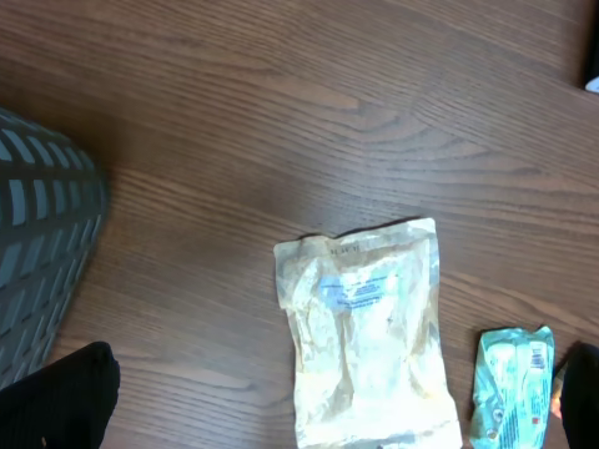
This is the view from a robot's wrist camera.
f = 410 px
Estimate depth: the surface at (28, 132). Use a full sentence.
The surface at (28, 132) is at a depth of 9.6 inches.
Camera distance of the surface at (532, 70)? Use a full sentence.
In camera coordinates, the surface at (532, 70) has a depth of 14.2 inches.
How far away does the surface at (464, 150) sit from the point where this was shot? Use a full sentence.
The depth of the surface at (464, 150) is 14.5 inches.
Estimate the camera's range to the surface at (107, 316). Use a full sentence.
The surface at (107, 316) lies at roughly 15.1 inches from the camera.
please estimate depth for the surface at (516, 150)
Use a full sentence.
From where the picture was taken, the surface at (516, 150) is about 14.6 inches away.
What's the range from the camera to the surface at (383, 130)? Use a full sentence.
From the lens, the surface at (383, 130) is about 14.4 inches away.
